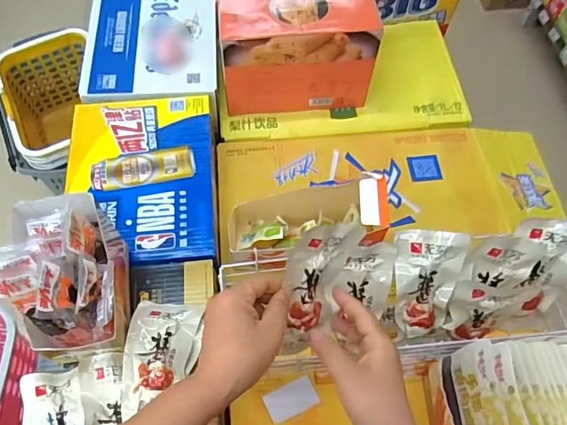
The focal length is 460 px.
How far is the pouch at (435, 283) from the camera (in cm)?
50.3
